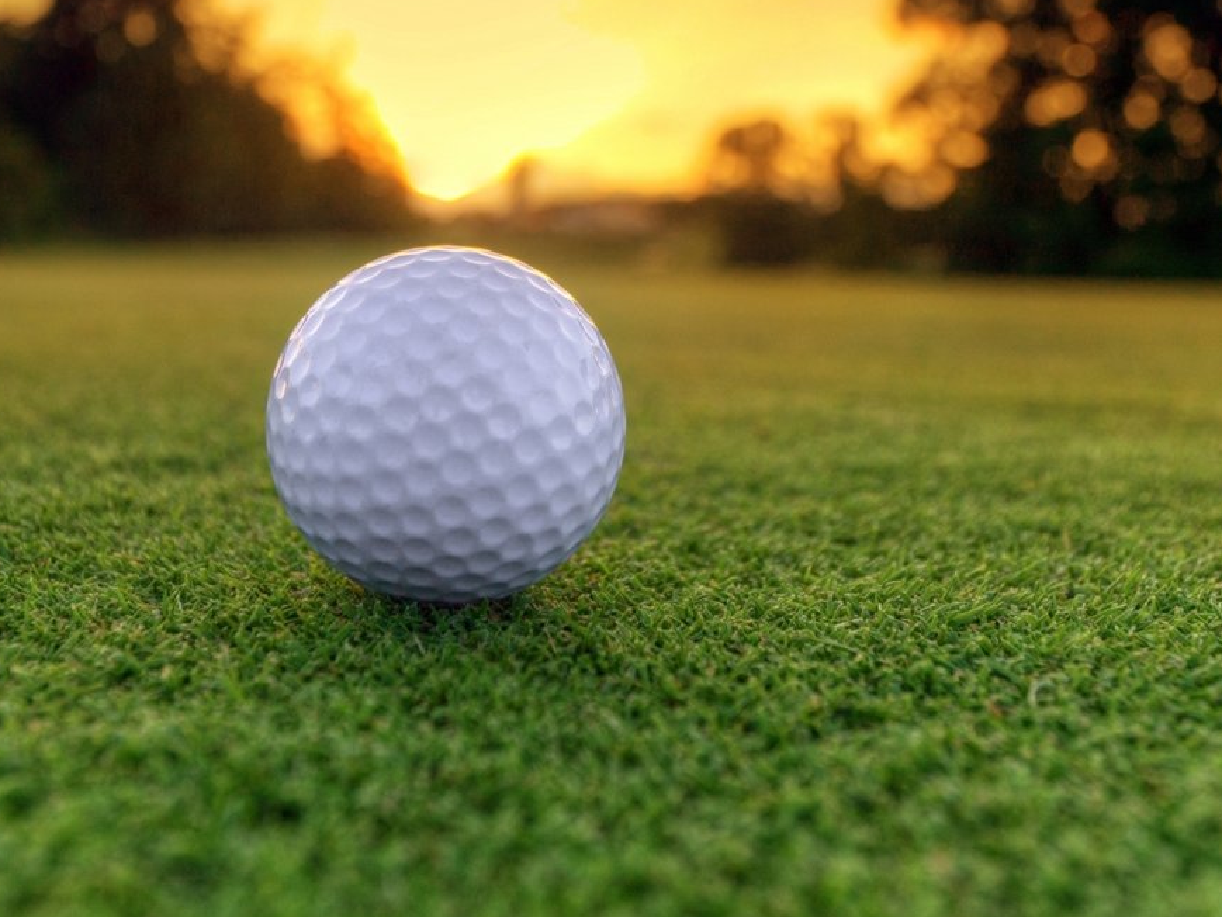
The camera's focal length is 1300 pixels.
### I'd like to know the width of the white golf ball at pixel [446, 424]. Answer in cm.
Roughly 4.3 centimetres.

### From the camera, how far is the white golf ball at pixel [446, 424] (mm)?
Roughly 153 millimetres.

